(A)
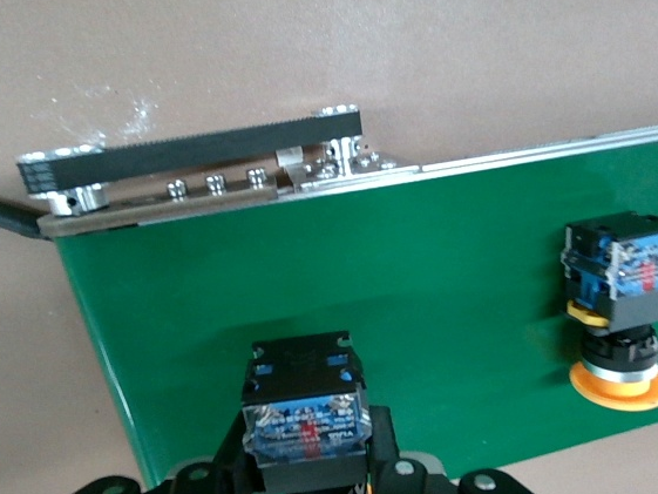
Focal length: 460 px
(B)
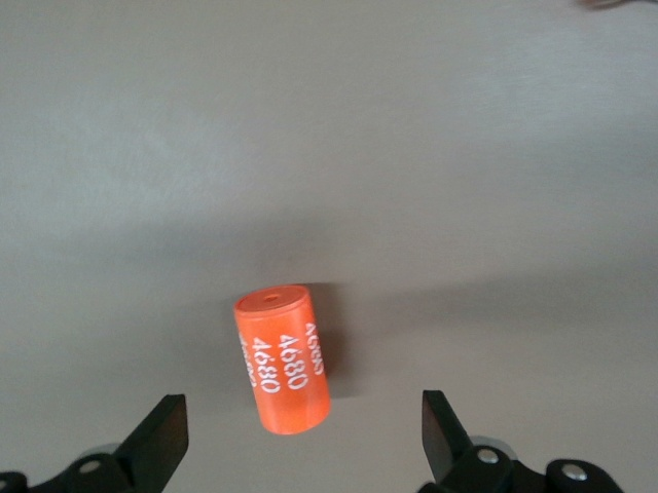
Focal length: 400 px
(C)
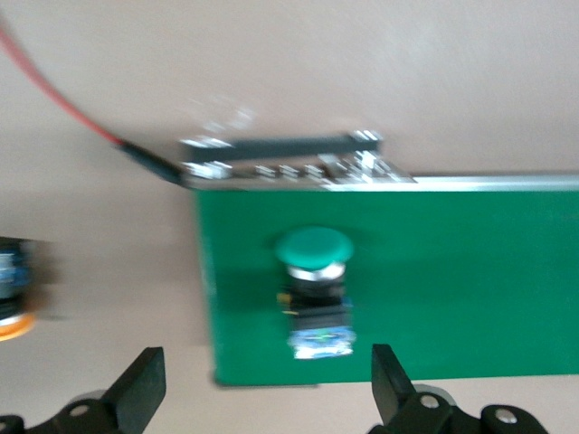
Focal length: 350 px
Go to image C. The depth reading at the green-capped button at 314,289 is 22.1 centimetres.
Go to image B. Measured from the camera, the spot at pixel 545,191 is 22.9 centimetres away.
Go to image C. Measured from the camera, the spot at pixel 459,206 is 21.1 centimetres away.
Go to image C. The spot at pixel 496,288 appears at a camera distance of 23.3 centimetres.
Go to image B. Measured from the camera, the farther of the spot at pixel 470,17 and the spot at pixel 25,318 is the spot at pixel 25,318.
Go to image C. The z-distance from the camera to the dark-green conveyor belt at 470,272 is 22.8 centimetres.
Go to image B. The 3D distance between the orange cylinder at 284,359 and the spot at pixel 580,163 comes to 20.0 centimetres.
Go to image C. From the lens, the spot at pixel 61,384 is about 33.9 centimetres away.
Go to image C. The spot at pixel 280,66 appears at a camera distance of 24.3 centimetres.
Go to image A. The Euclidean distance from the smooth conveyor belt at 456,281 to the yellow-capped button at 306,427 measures 9.0 centimetres.
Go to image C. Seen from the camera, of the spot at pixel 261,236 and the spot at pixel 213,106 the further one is the spot at pixel 213,106.
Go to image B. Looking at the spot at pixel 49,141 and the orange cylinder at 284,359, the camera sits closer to the orange cylinder at 284,359.
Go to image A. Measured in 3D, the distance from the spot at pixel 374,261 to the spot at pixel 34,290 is 17.0 centimetres.
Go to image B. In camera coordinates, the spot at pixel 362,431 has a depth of 28.0 centimetres.
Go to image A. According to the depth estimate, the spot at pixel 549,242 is 18.6 centimetres from the camera.
